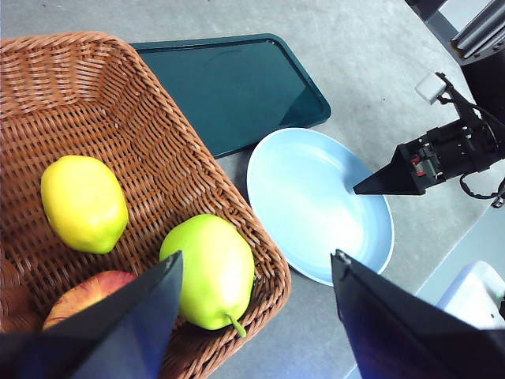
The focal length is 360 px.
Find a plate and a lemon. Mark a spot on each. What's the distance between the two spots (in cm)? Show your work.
Plate: at (302, 174), depth ≈ 45.0 cm
Lemon: at (83, 197), depth ≈ 25.0 cm
Gap in the image plane ≈ 17.9 cm
Depth gap = 45.0 − 25.0 = 20.0 cm
Straight-line distance = √(gap in the image plane² + depth gap²) = √(17.9² + 20.0²) = 26.8 cm
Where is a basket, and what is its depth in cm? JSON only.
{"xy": [81, 94], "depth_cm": 34.6}
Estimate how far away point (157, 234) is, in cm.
31.7
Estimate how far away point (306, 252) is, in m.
0.395
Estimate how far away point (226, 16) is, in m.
0.535
